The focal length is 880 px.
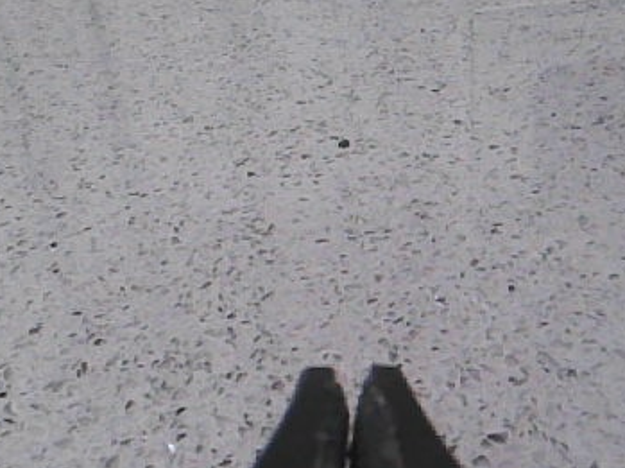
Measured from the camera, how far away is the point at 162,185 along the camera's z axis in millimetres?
255

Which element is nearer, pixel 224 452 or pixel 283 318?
pixel 224 452

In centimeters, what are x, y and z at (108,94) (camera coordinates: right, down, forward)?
(-7.0, -4.8, 30.6)

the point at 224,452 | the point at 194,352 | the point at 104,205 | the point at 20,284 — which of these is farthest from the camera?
the point at 104,205

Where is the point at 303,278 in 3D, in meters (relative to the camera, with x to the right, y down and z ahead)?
(-0.002, 0.011, 0.216)

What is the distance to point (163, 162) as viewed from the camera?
0.870 feet

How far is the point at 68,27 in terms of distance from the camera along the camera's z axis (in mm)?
356

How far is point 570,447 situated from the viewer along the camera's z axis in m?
0.168

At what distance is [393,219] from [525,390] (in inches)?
2.57

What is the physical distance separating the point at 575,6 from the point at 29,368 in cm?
23.2

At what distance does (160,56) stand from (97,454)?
0.182 m

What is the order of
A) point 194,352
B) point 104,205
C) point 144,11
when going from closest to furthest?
1. point 194,352
2. point 104,205
3. point 144,11

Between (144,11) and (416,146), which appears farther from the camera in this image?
(144,11)

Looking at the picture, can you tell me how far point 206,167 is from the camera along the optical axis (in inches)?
10.27

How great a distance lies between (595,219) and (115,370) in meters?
0.121

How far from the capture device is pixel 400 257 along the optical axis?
0.218m

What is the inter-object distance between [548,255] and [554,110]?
0.071 metres

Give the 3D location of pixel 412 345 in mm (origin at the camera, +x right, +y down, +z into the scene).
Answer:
(22, 24, 194)

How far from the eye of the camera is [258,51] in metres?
0.321

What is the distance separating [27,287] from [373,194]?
92 millimetres

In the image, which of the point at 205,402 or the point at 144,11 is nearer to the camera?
the point at 205,402

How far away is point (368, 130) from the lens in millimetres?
268

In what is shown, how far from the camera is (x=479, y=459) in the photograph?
16.8 centimetres
